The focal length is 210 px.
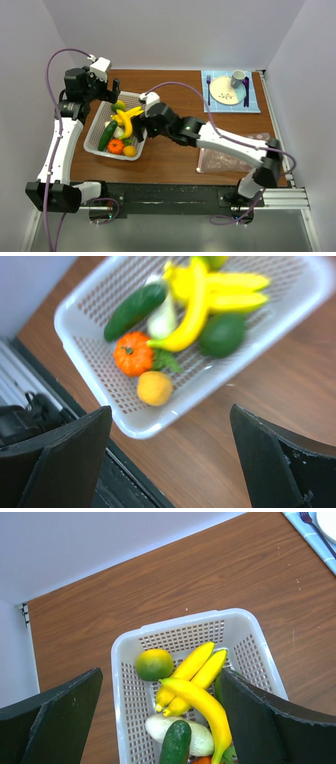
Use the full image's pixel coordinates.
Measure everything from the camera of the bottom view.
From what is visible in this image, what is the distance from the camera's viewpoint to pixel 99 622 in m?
0.509

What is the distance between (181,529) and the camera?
55.5 cm

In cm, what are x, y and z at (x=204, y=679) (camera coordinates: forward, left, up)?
(38.5, -6.3, -7.5)

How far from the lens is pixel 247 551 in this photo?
52.4 centimetres

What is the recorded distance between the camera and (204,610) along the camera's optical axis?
1.593ft

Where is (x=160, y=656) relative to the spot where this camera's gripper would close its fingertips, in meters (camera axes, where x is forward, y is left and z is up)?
(0.235, 0.012, -0.007)

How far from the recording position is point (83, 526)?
0.445 metres

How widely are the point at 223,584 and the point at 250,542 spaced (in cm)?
14.7

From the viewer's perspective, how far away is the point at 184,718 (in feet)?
1.350

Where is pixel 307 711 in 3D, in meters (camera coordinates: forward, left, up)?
(0.078, -0.052, -0.028)

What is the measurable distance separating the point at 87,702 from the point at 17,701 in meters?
0.436

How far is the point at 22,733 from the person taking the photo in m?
0.068

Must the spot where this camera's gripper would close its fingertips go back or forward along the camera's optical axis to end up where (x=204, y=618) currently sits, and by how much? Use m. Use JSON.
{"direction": "forward", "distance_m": 0.214}

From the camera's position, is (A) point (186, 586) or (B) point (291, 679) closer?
(B) point (291, 679)

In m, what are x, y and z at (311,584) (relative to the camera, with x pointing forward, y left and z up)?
(0.473, -0.328, 0.130)

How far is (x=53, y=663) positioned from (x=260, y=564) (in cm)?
56.2

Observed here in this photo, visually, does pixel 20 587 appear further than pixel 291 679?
Yes

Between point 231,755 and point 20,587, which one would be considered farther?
point 20,587

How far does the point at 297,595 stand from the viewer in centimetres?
46.8

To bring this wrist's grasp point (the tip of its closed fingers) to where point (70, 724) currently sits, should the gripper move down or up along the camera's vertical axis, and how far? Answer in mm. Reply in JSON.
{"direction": "down", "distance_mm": 18}

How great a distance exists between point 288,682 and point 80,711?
417mm

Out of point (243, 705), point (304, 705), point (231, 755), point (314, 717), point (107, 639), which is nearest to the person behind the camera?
point (314, 717)

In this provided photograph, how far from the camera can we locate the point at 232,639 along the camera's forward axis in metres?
0.413

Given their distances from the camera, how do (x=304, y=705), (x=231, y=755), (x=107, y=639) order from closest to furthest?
(x=231, y=755) < (x=304, y=705) < (x=107, y=639)

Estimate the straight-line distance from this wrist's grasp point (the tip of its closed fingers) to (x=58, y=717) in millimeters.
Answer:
72

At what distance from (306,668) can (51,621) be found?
60.9cm

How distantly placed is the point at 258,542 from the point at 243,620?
11.60 inches
